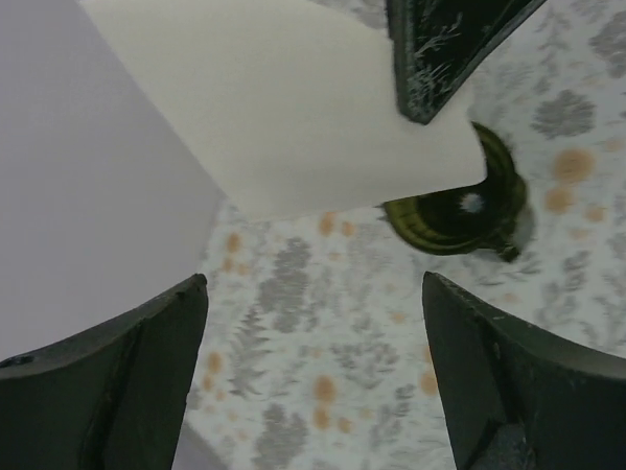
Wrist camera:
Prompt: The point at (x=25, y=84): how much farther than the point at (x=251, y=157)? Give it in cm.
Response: 35.0 centimetres.

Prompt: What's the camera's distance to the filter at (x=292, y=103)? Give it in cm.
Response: 14.0 centimetres.

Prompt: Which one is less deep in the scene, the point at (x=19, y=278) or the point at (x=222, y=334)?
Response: The point at (x=19, y=278).

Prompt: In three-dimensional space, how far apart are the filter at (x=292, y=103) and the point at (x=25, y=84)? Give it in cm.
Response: 51.8 centimetres.

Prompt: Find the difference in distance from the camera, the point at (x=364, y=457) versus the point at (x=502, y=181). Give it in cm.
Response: 20.8 centimetres.

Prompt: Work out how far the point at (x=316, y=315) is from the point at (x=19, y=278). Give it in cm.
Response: 41.8 centimetres.

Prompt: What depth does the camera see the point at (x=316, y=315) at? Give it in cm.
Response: 61.7 centimetres.

